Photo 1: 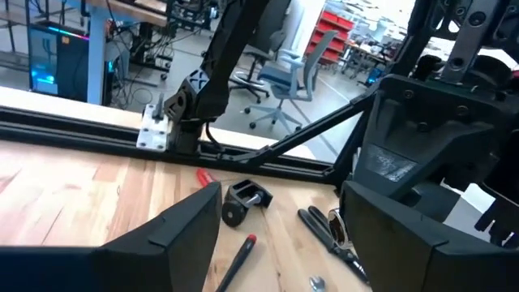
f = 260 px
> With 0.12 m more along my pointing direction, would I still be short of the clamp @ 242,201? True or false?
True
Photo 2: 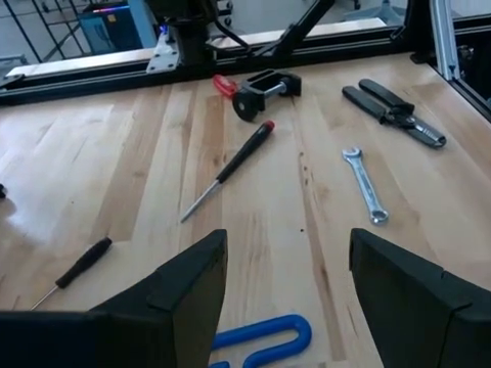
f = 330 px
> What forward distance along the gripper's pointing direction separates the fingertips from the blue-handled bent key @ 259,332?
~0.089 m
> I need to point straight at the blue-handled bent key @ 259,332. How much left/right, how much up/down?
Left: 0.013 m / down: 0.122 m
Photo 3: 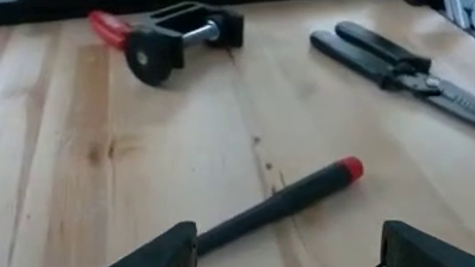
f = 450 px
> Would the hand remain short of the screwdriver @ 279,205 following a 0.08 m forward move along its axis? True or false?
True
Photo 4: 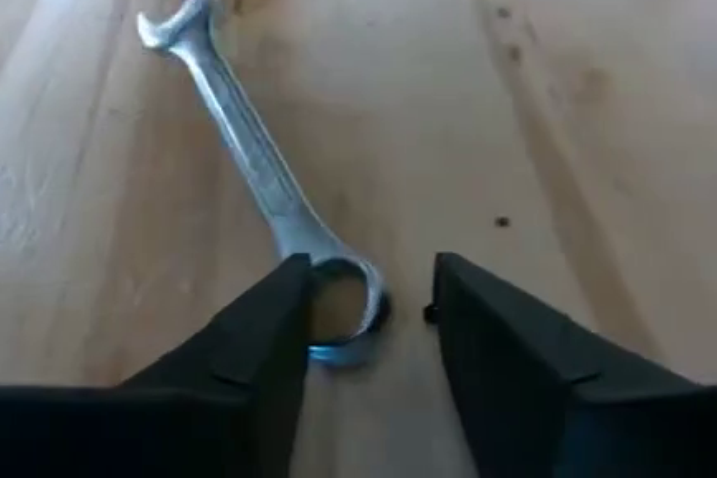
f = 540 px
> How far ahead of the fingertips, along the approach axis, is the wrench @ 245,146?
~0.049 m
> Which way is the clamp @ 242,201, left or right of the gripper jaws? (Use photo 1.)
Left
